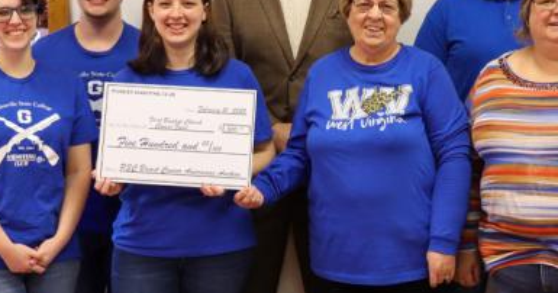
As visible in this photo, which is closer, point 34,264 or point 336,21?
point 34,264

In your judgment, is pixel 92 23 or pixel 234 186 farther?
pixel 92 23

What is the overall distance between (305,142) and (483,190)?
0.52 m

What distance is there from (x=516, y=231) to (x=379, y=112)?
45 cm

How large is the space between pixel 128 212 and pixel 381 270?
2.32ft

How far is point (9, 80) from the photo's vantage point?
2246 mm

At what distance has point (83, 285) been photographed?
2.75m

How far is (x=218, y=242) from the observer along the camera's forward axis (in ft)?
7.50

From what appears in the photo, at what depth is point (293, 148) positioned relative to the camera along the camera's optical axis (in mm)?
2359

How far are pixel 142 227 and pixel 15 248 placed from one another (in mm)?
321

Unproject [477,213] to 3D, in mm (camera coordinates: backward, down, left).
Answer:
(-2214, 178, -523)

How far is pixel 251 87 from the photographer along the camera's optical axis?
7.81ft

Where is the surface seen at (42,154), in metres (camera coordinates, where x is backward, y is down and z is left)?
(-2.22, 0.02, 0.60)

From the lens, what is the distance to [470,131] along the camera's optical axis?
7.23ft

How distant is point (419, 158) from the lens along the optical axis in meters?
2.15

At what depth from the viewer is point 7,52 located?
2258 mm

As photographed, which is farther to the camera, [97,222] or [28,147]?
[97,222]

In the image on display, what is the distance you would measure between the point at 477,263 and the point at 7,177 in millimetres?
1236

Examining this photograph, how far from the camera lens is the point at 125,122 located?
2284mm

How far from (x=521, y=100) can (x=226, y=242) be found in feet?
2.81

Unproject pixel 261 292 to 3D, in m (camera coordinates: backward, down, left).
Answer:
(-2.91, 0.50, 0.06)
